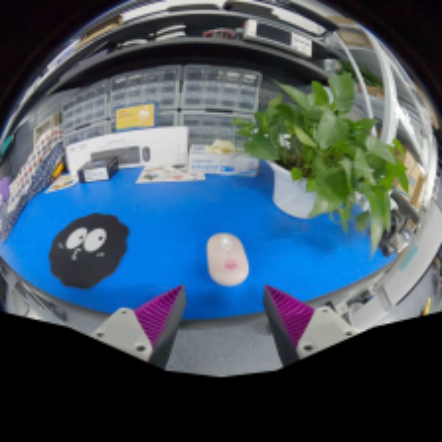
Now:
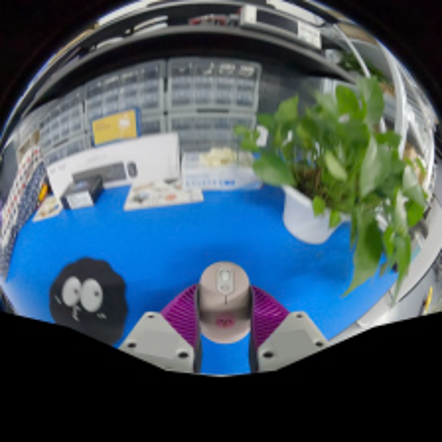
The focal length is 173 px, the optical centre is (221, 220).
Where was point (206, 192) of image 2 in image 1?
[208, 175]
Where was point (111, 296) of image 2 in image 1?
[113, 240]
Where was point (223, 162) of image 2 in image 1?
[225, 152]
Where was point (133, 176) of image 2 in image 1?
[146, 160]
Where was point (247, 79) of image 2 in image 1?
[249, 85]
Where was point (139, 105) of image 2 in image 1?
[157, 101]
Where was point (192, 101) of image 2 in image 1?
[202, 101]
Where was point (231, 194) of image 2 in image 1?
[230, 178]
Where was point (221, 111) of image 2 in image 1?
[226, 111]
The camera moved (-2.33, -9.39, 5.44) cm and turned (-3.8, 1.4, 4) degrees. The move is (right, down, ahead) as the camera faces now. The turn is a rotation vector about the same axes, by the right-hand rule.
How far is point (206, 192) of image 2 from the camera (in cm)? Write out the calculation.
Same point in image 1: (208, 175)
Lens distortion: small
Without the rotation = (208, 175) rotated by (3.8, -1.4, -4) degrees = (200, 164)
Parallax in y = 164 − 192 = -28 px
Pixels from centre = 164 − 220 = -56 px
Depth = (focal length × move down − pixels from centre × move ahead) ÷ parallax = (173 × (-9.39) − (-56) × 5.44) ÷ (-28) = (-1624.47 − (-304.64)) ÷ (-28) = -1319.83 ÷ (-28) = 47.1 cm
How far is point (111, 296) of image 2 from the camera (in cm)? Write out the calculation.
Same point in image 1: (113, 240)
Lens distortion: too large to triangulate
Depth ≈ 22.2 cm
